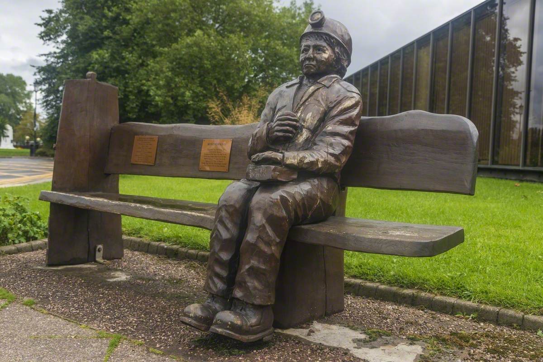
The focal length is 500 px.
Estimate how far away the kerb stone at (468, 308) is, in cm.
309.8
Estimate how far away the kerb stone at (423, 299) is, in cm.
327.3
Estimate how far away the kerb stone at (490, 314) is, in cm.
298.8
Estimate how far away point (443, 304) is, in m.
3.19
